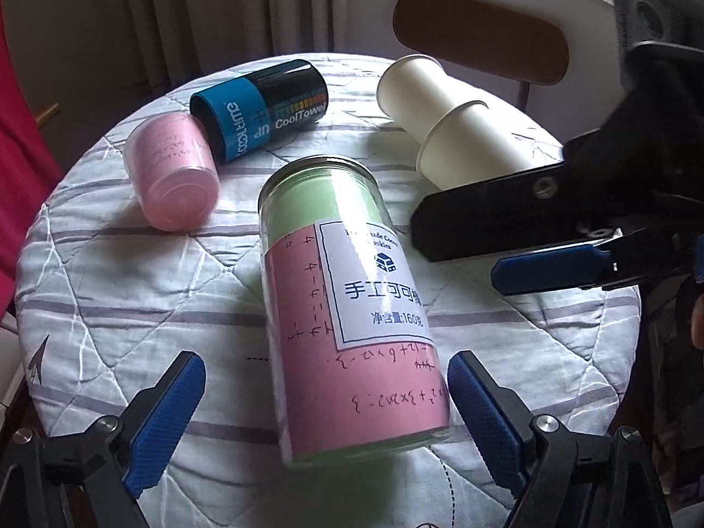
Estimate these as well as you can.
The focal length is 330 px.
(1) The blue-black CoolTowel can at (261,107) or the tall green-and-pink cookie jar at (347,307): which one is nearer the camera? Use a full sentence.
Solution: In the depth comparison of the blue-black CoolTowel can at (261,107) and the tall green-and-pink cookie jar at (347,307), the closer one is the tall green-and-pink cookie jar.
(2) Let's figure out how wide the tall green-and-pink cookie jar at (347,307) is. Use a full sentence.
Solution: Side to side, the width of the tall green-and-pink cookie jar at (347,307) is about 5.7 cm.
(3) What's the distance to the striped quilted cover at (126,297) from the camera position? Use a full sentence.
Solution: The striped quilted cover at (126,297) appears at a camera distance of 17.8 cm.
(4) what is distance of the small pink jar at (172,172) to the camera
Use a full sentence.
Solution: The picture puts the small pink jar at (172,172) at a depth of 17.7 cm.
